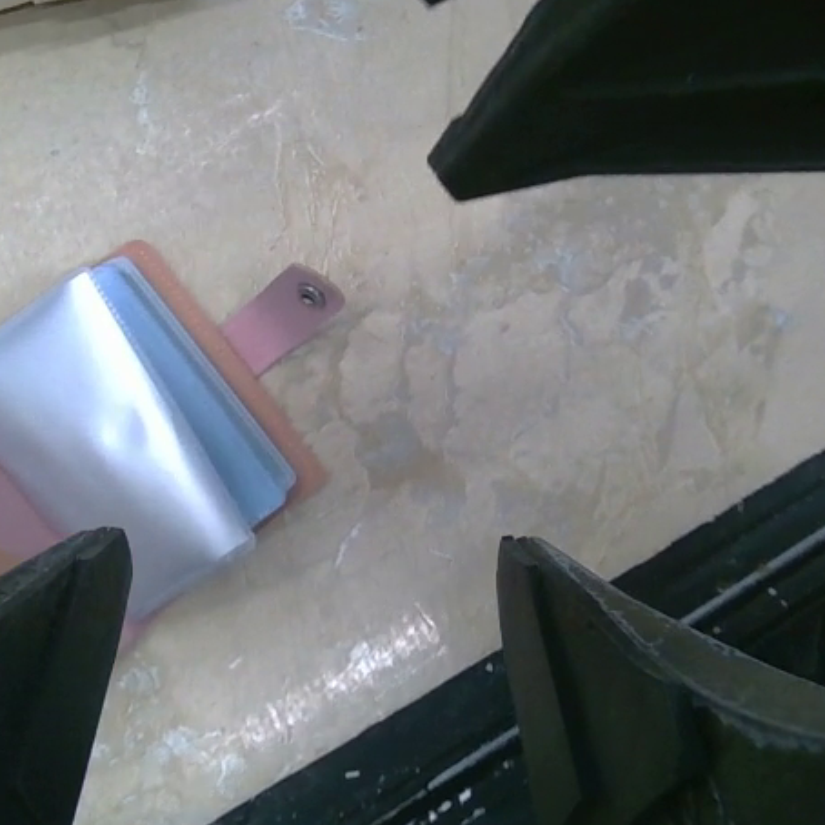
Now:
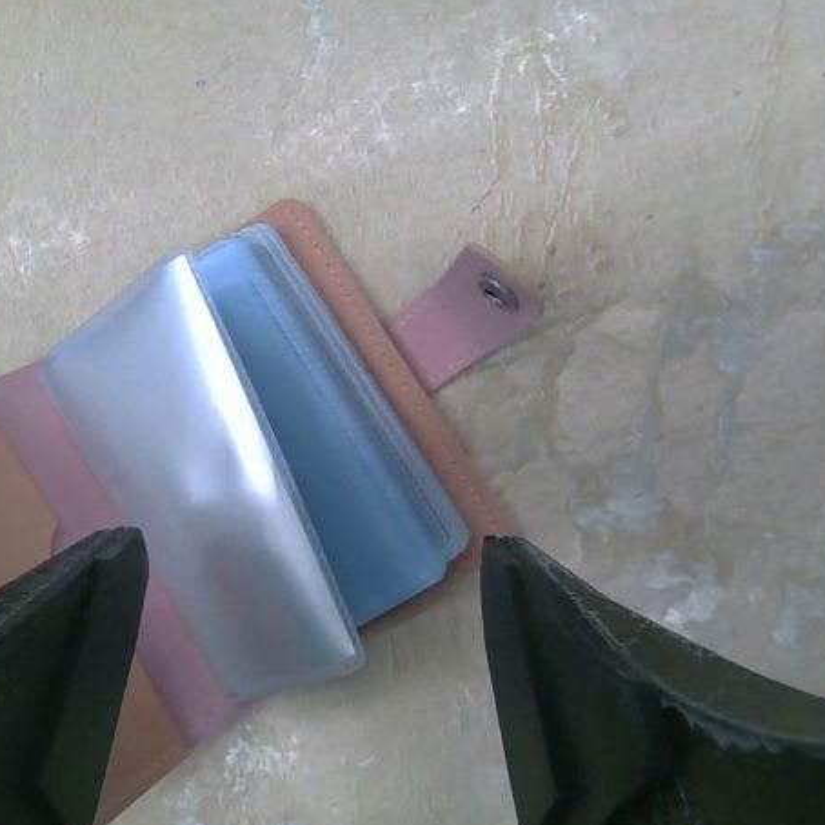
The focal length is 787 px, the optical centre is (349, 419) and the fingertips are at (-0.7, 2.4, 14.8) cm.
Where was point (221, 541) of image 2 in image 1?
[137, 492]
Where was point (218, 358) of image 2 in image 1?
[123, 350]
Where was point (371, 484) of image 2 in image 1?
[230, 442]
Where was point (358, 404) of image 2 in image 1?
[214, 388]
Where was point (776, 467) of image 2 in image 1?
[482, 413]
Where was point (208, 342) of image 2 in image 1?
[112, 339]
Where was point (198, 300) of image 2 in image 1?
[101, 310]
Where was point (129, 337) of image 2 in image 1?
[34, 343]
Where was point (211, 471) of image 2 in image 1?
[126, 444]
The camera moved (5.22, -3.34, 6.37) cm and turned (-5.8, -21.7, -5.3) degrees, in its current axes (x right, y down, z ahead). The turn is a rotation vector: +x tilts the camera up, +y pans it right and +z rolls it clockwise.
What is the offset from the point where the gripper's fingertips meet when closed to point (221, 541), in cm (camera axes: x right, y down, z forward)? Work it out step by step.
Same point in image 1: (137, 492)
Lens distortion: small
With the camera's turn undone = (137, 492) rotated by (5.8, 21.7, 5.3) degrees = (438, 405)
Disparity in x = 438 − 221 = 217 px
Pixels from centre = 438 − 349 = 89 px
Depth = (focal length × move right − pixels from centre × move ahead) / disparity = (787 × 5.22 − 89 × 6.37) / 217 = (4108.14 − 566.93) / 217 = 3541.21 / 217 = 16.3 cm
Right of the camera = (x − centre x) × depth / focal length = (221 − 349) × 16.3 / 787 = -2.7 cm
Down from the camera = (y − centre y) × depth / focal length = (541 − 419) × 16.3 / 787 = 2.5 cm
Offset = (right, down, depth) − fingertips = (-2.7, 2.5, 16.3) − (-0.7, 2.4, 14.8) = (-2.0, 0.1, 1.5) cm
Between the fingers? maybe
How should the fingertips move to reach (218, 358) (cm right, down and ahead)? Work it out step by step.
Same point in image 1: (123, 350)
Lens distortion: small
With the camera's turn undone = (123, 350) rotated by (5.8, 21.7, 5.3) degrees = (437, 265)
Disparity in x = 437 − 218 = 219 px
Pixels from centre = 437 − 349 = 88 px
Depth = (focal length × move right − pixels from centre × move ahead) / disparity = (787 × 5.22 − 88 × 6.37) / 219 = (4108.14 − 560.56) / 219 = 3547.58 / 219 = 16.2 cm
Right of the camera = (x − centre x) × depth / focal length = (218 − 349) × 16.2 / 787 = -2.7 cm
Down from the camera = (y − centre y) × depth / focal length = (358 − 419) × 16.2 / 787 = -1.3 cm
Offset = (right, down, depth) − fingertips = (-2.7, -1.3, 16.2) − (-0.7, 2.4, 14.8) = (-2.0, -3.7, 1.4) cm
Between the fingers? no
